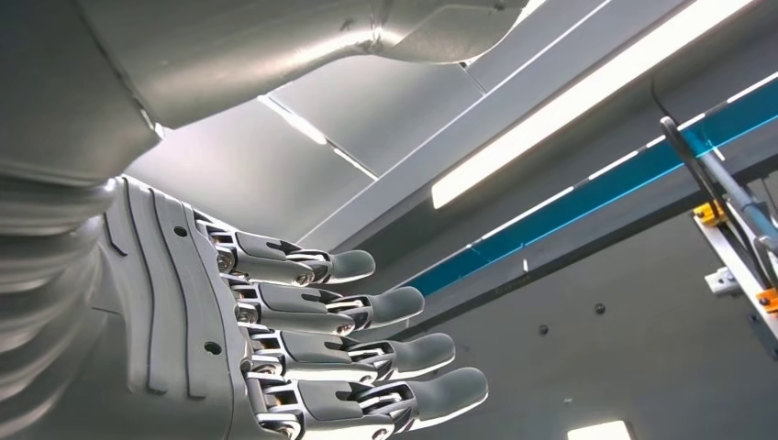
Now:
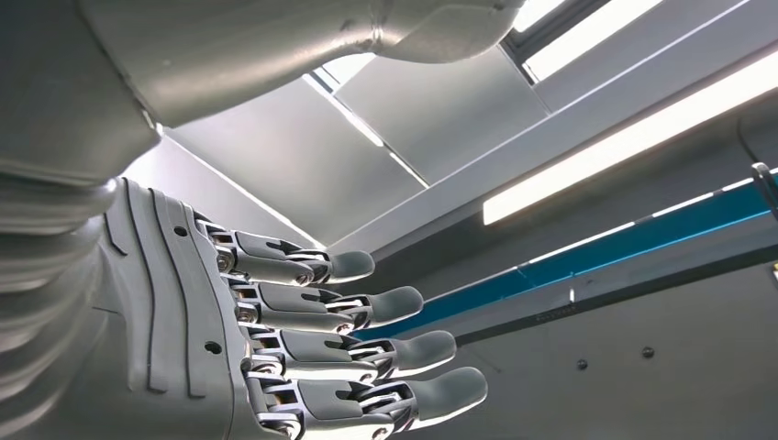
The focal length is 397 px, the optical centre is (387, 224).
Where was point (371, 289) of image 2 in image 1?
hidden
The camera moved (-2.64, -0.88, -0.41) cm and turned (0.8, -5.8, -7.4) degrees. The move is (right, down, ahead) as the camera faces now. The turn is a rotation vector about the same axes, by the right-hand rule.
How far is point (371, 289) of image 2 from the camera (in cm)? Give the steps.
Same point in image 1: hidden, so can't triangulate
Estimated depth ≈ 285.4 cm
